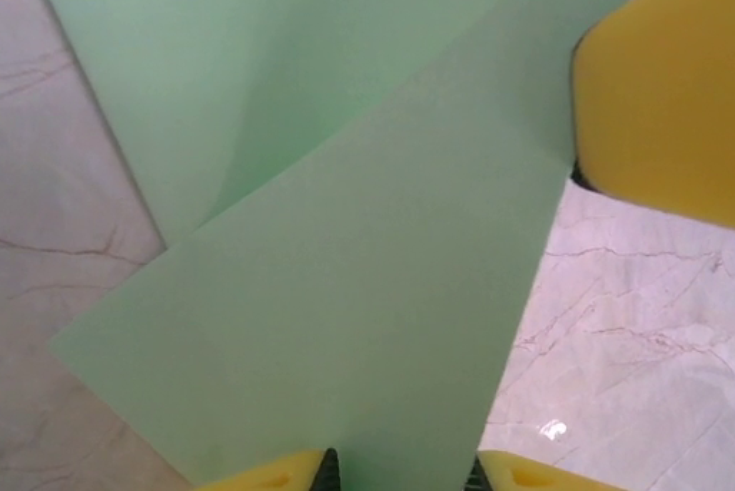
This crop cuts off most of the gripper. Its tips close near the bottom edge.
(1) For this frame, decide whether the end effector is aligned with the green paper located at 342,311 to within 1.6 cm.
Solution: no
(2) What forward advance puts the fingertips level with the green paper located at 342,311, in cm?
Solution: 0.8 cm
